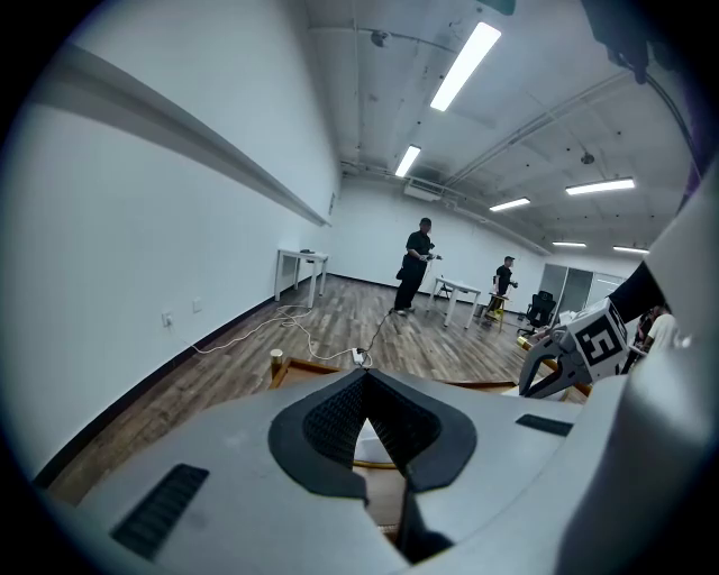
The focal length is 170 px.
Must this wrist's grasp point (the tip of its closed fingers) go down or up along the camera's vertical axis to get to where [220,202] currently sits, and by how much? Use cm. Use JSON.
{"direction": "up", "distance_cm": 67.8}

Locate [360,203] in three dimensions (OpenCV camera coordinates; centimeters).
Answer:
(-10.7, -235.5, 451.4)

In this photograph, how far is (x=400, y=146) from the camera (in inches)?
114.63

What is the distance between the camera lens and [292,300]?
2456 mm

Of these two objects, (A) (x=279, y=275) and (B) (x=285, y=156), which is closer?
(B) (x=285, y=156)

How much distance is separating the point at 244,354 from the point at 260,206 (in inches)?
54.65

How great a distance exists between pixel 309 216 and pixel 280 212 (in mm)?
1116

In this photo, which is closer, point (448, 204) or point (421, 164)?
point (421, 164)

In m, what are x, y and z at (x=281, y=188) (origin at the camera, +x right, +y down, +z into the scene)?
(-0.912, -1.100, 1.624)

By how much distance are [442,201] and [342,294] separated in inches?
158.67

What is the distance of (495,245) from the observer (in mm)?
4691

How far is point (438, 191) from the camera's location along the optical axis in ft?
13.022

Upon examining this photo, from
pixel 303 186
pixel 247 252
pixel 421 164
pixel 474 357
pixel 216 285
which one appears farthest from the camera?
pixel 421 164

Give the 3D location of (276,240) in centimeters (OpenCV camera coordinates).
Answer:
(-111.5, -59.7, 200.9)

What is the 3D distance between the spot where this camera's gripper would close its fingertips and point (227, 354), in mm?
1502

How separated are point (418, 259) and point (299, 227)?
2.031 metres

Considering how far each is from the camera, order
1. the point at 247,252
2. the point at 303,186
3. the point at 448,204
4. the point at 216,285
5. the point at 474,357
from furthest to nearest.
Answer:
the point at 448,204
the point at 303,186
the point at 474,357
the point at 247,252
the point at 216,285

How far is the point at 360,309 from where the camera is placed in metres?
2.768

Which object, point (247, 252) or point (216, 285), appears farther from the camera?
point (247, 252)

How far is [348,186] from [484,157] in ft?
11.299

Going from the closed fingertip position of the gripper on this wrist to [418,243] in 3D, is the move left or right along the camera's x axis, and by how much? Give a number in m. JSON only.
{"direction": "right", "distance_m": 0.891}

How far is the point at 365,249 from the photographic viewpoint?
4.731m

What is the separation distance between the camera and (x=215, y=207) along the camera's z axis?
92.1 cm

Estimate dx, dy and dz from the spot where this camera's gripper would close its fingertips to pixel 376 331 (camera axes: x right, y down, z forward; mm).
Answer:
(155, 507, 1981)

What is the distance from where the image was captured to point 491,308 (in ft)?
10.949

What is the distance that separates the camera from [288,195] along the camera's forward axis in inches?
74.44

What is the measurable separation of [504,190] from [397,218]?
3122 millimetres
